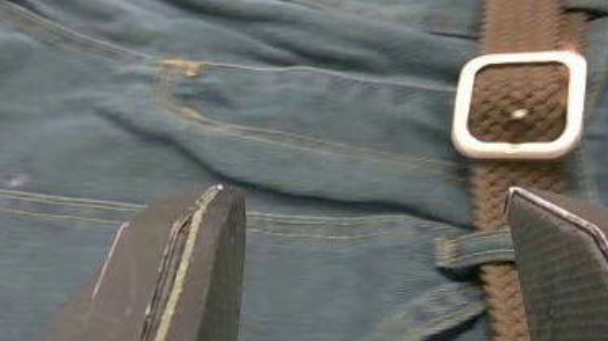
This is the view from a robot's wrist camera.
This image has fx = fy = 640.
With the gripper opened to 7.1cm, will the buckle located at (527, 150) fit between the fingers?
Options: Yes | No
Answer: Yes
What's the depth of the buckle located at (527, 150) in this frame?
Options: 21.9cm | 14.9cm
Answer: 21.9cm
